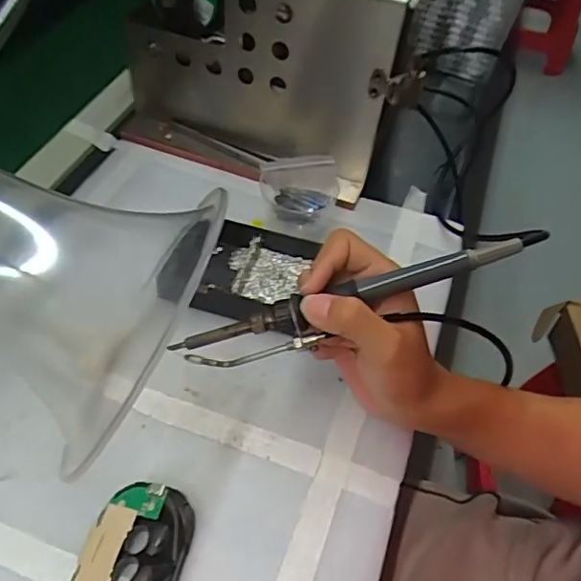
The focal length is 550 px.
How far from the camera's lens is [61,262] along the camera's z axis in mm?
295

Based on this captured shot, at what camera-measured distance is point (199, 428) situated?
36.4 centimetres

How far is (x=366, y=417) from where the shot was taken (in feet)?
1.238

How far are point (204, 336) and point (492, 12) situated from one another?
0.514 metres

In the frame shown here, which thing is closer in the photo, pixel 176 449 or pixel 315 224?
pixel 176 449

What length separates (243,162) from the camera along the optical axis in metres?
0.516

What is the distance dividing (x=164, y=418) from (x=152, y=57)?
0.327 metres

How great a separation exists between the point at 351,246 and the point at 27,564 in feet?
0.846

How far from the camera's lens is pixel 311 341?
1.057ft

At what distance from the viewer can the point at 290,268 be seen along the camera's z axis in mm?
442

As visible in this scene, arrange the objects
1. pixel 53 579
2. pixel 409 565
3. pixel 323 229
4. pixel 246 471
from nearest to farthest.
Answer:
pixel 53 579 → pixel 246 471 → pixel 409 565 → pixel 323 229

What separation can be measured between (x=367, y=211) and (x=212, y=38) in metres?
0.208

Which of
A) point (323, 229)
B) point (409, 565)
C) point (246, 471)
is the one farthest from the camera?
point (323, 229)

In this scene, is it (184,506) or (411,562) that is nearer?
(184,506)

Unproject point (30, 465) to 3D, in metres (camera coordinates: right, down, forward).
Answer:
(-0.162, 0.109, 0.341)

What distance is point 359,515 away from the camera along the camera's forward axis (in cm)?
33.7

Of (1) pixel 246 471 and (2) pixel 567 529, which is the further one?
(2) pixel 567 529

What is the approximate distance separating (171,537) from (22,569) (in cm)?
8.4

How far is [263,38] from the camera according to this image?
440 millimetres

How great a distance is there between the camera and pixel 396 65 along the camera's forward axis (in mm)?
429

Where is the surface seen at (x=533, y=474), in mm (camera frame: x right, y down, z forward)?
(173, 131, 391)

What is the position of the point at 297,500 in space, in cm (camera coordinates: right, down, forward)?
(0.4, 12.9, 33.8)

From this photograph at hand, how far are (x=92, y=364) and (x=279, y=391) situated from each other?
12.8cm
